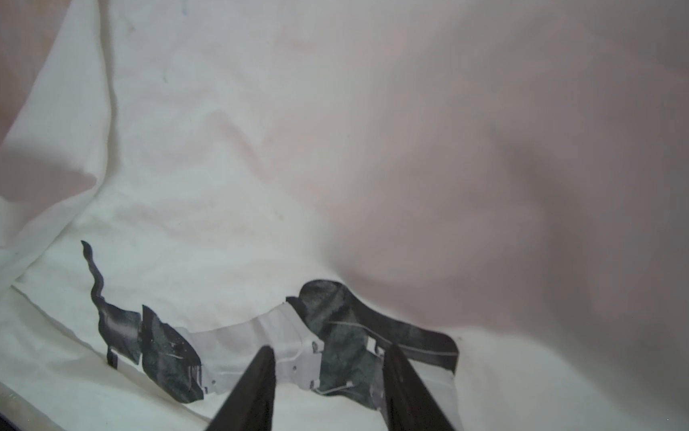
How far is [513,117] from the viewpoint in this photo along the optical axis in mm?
95

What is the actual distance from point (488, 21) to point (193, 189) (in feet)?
0.477

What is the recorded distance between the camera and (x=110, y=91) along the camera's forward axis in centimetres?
14.2

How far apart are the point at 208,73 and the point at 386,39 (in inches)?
3.28

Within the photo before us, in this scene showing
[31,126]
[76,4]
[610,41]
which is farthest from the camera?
[31,126]

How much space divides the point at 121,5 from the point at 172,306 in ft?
0.526

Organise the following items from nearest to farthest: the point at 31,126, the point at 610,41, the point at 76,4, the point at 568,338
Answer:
the point at 610,41, the point at 568,338, the point at 76,4, the point at 31,126

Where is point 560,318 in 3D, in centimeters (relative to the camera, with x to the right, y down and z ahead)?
(7.9, 3.5, 10.7)

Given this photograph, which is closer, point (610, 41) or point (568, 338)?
point (610, 41)

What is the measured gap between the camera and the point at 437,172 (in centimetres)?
10.6

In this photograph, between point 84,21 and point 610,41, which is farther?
point 84,21

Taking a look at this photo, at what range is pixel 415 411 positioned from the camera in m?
0.067

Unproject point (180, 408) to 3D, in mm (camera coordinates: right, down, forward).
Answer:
(-117, 129, 190)

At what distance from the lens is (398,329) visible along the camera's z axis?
4.96 inches

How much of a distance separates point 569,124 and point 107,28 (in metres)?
0.215

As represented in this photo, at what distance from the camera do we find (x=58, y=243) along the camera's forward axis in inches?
7.48

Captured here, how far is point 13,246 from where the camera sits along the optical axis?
0.694 feet

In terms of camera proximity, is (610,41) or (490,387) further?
(490,387)

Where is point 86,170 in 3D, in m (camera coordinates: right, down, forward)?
(-0.166, -0.027, 0.162)

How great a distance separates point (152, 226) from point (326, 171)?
0.117m

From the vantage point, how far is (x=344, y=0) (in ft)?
0.328

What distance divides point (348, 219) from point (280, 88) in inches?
2.41

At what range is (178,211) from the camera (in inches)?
5.75
